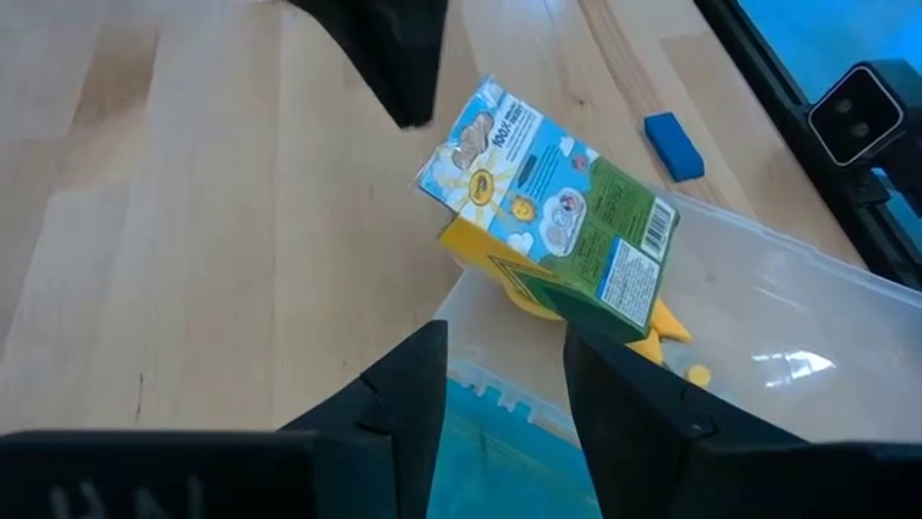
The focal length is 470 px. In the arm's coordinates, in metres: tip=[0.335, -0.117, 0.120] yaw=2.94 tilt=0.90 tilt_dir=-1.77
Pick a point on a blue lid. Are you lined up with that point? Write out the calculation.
Blue lid: pixel (490, 424)
Spot straight below the gripper: (488, 444)
Offset right in the picture ≈ 0.001 m
Offset up in the picture ≈ 0.006 m
Picture right, in the arm's axes = (cos(yaw), sin(yaw)) = (cos(2.94), sin(2.94)) = (-0.980, 0.200)
Picture up, in the arm's axes = (-sin(yaw), cos(yaw)) = (-0.200, -0.980)
Move = offset right × picture right + offset up × picture up = 0.001 × (-0.980, 0.200) + 0.006 × (-0.200, -0.980) = (-0.002, -0.006) m
New position = tip + move = (0.335, -0.117) + (-0.002, -0.006) = (0.333, -0.123) m
Length of the move = √((-0.002)² + (-0.006)²) = 0.006 m
Lined up (within 0.02 m)? 0.006 < 0.02, so yes
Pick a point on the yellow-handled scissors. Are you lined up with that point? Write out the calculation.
Yellow-handled scissors: pixel (666, 330)
Spot straight below the gripper: (488, 444)
Offset right in the picture ≈ 0.090 m
Offset up in the picture ≈ 0.051 m
Picture right, in the arm's axes = (cos(yaw), sin(yaw)) = (cos(2.94), sin(2.94)) = (-0.980, 0.200)
Picture up, in the arm's axes = (-sin(yaw), cos(yaw)) = (-0.200, -0.980)
Move = offset right × picture right + offset up × picture up = 0.090 × (-0.980, 0.200) + 0.051 × (-0.200, -0.980) = (-0.098, -0.032) m
New position = tip + move = (0.335, -0.117) + (-0.098, -0.032) = (0.237, -0.149) m
Length of the move = √((-0.098)² + (-0.032)²) = 0.103 m
Lined up (within 0.02 m)? 0.103 ≥ 0.02, so no
